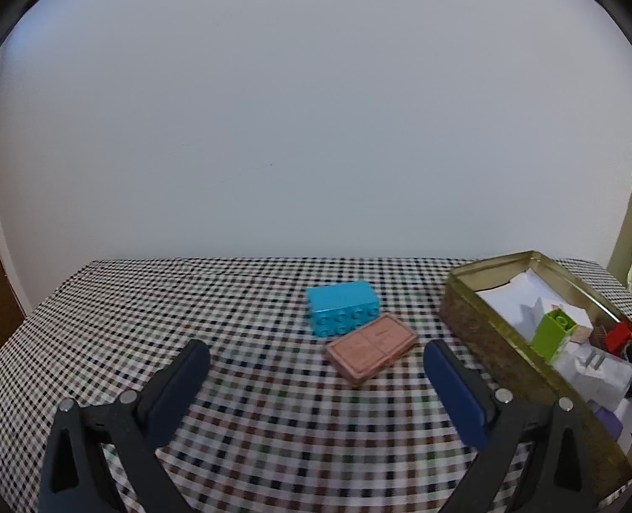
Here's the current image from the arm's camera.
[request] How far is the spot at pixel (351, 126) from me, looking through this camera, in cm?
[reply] around 31.1 cm
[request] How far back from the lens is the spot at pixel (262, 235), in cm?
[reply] around 39.1 cm
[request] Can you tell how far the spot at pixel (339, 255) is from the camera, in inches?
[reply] around 15.4 in
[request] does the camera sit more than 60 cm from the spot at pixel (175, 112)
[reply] nope
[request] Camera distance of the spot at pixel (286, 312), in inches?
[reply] around 10.5 in
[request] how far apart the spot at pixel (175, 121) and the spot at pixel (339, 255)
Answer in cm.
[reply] around 33.9 cm
